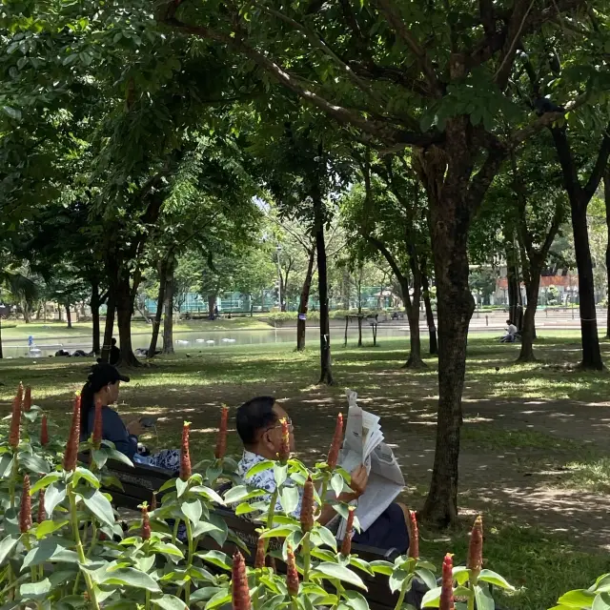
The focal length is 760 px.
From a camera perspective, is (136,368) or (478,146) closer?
(478,146)

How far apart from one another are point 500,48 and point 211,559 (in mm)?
5024

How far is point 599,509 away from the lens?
577cm

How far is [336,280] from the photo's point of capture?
55.7 meters

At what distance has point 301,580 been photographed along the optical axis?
1.84 meters

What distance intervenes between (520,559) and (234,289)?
51620 millimetres

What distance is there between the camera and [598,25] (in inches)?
271

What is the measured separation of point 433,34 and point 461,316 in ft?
7.64

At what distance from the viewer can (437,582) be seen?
1.88 metres

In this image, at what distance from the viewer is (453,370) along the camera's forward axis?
17.5 feet

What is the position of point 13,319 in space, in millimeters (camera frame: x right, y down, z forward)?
(-27259, 1383, 71562)

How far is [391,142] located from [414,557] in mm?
4210

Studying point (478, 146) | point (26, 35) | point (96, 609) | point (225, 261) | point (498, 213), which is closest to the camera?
point (96, 609)

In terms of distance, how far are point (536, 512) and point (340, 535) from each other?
131 inches

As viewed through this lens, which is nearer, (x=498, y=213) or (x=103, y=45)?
(x=103, y=45)

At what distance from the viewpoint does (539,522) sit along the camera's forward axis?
551 cm

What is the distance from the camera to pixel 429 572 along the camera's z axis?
1.64 metres

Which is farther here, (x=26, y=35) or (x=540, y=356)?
(x=540, y=356)

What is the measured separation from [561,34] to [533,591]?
5274mm

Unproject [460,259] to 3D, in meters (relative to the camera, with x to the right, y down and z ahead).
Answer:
(1.08, -0.31, 5.29)

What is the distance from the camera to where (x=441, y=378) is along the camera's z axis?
538cm

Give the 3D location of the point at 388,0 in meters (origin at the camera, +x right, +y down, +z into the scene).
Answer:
(0.60, -2.21, 5.54)

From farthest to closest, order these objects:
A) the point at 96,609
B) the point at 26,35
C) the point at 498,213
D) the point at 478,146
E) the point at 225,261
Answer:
the point at 225,261 → the point at 498,213 → the point at 26,35 → the point at 478,146 → the point at 96,609
